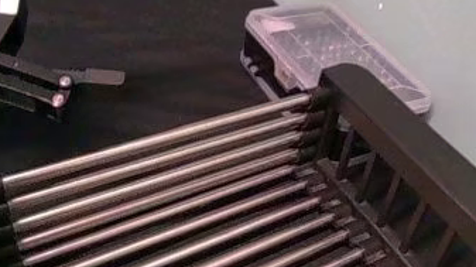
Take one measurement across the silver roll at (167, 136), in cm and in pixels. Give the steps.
Actual size ~ 17.1 cm
Edges: (5, 186), (306, 94)
Apparent size = sqrt((306 - 5)**2 + (186 - 94)**2) = 315 px
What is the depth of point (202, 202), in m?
0.352
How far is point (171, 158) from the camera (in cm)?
31.2
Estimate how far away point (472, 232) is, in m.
0.280
